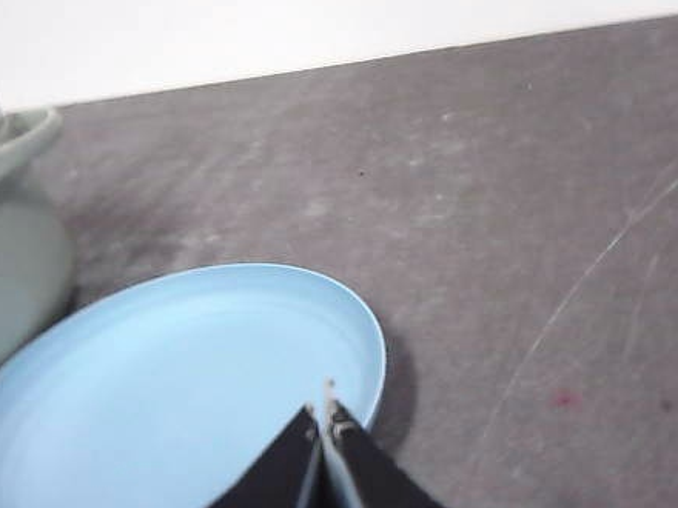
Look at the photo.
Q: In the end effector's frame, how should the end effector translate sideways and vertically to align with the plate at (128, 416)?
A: Left 9.2 cm / down 10.5 cm
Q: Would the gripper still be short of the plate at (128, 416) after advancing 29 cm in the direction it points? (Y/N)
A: N
